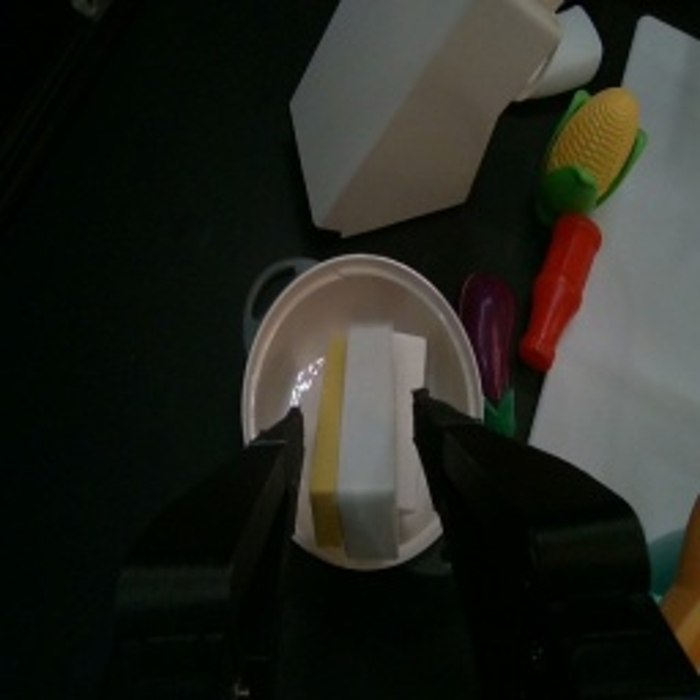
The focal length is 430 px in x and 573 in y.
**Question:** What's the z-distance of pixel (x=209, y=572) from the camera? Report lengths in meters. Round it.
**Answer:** About 0.07 m.

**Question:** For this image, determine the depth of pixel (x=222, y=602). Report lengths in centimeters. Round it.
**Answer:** About 7 cm.

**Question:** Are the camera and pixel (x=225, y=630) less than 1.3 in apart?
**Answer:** No.

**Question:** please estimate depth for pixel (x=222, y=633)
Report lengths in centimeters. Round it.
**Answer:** About 7 cm.

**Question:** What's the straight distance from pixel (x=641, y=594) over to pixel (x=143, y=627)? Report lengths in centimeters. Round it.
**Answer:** About 8 cm.

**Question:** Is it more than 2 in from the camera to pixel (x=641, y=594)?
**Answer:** Yes.

